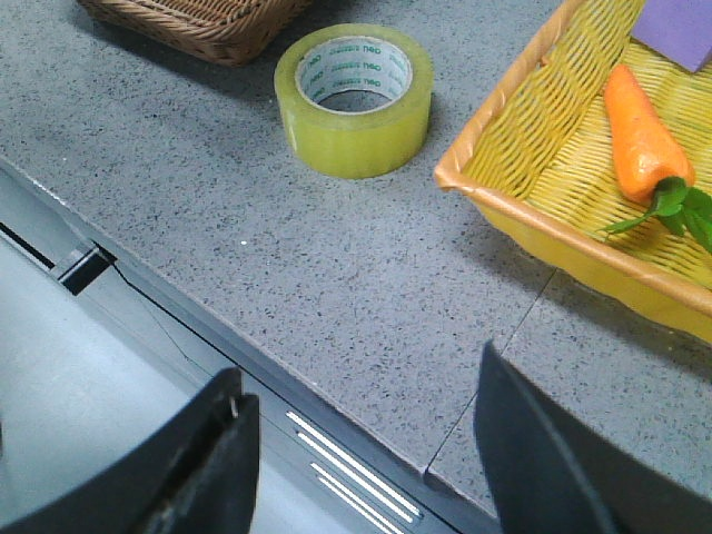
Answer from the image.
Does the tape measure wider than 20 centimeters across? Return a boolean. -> false
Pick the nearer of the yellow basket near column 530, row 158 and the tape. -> the yellow basket
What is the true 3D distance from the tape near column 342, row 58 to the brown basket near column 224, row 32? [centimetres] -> 8.7 centimeters
